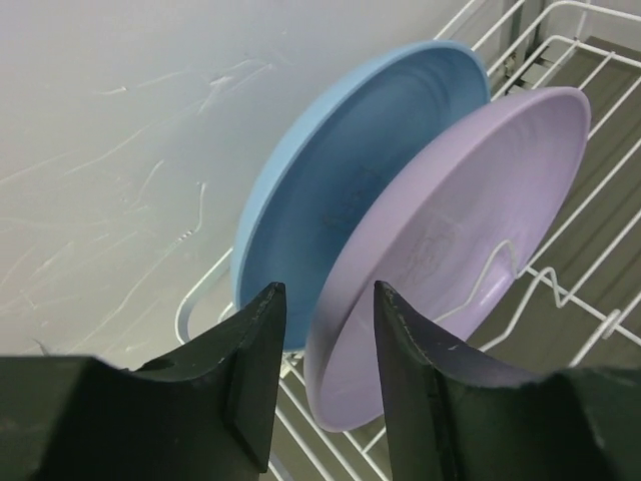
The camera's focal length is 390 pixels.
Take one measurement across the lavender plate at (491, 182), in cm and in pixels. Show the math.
Physical span ≈ 15.8 cm
Edge pixels: (313, 415), (559, 87)
Apparent span = √((559 - 313)² + (415 - 87)²) = 410 px
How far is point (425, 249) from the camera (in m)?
0.193
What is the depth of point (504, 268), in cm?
24.6
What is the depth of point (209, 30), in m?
0.189
